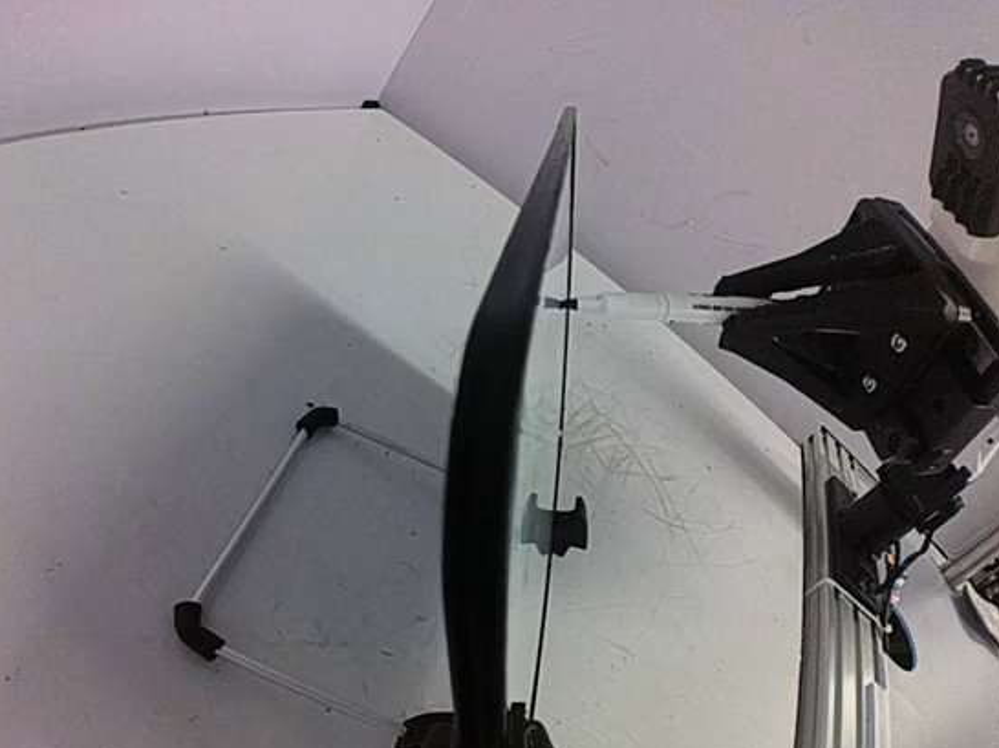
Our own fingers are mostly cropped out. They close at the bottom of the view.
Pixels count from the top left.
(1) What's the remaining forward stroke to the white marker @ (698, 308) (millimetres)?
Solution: The white marker @ (698, 308): 129 millimetres.
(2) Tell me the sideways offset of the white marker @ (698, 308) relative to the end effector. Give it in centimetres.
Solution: Looks like 6.6 centimetres to the right.
